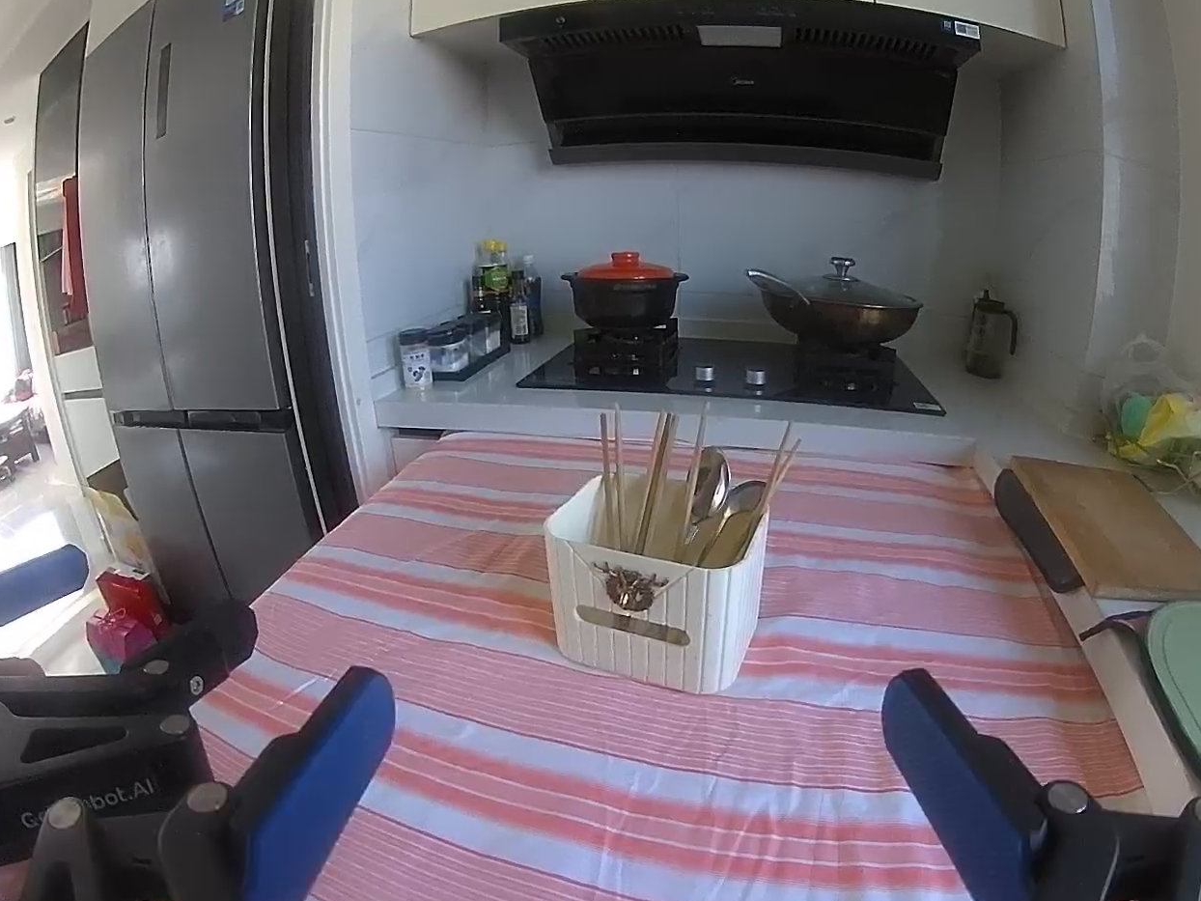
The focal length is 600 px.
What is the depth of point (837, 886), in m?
0.296
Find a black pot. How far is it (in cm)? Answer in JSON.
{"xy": [605, 298], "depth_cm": 108.5}
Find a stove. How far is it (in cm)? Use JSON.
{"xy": [654, 359], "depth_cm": 111.4}
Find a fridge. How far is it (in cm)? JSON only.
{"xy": [181, 312], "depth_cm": 95.1}
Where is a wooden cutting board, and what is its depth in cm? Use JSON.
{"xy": [1120, 539], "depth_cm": 49.6}
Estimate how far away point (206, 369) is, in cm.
99.6
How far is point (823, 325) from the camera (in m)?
0.980
